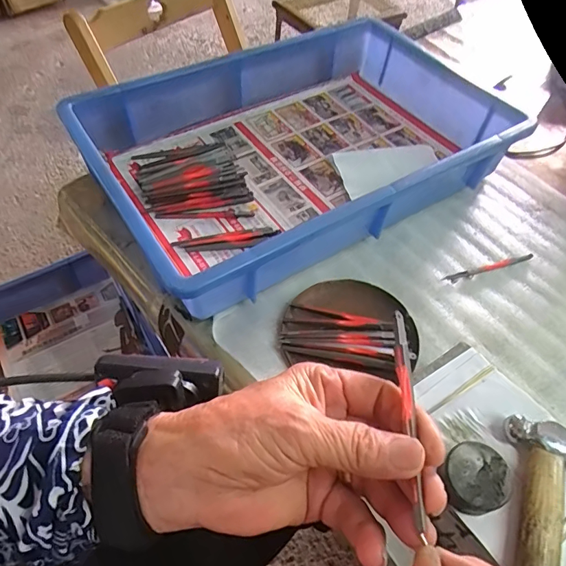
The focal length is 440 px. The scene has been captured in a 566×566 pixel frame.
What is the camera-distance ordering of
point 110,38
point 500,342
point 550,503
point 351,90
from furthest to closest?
point 110,38
point 351,90
point 500,342
point 550,503

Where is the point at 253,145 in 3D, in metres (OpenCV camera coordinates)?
(-0.037, -0.168, 0.543)

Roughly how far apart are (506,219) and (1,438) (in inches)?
19.53

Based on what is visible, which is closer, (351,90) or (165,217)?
(165,217)

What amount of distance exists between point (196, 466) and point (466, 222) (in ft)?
1.328

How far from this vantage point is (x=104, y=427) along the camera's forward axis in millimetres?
211

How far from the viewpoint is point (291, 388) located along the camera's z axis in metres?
0.215

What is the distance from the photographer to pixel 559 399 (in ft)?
1.218

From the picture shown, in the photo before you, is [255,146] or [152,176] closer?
[152,176]

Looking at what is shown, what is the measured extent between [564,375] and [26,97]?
1.713m

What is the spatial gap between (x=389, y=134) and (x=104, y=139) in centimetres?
34.8

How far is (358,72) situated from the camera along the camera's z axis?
2.124 feet

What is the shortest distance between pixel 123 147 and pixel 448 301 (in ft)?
1.305

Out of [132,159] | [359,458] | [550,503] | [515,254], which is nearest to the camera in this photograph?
[359,458]

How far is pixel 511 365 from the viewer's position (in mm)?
389

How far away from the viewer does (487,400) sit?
306mm

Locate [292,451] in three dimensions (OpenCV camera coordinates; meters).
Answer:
(0.004, 0.072, 0.189)

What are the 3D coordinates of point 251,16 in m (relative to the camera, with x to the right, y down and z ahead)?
(-0.137, -1.142, 1.907)

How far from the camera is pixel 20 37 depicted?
164.1 centimetres

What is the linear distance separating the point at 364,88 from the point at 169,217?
1.182ft

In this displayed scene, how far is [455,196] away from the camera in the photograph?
0.504m

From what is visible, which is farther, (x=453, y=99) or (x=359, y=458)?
(x=453, y=99)

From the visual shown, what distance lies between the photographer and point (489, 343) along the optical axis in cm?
40.1
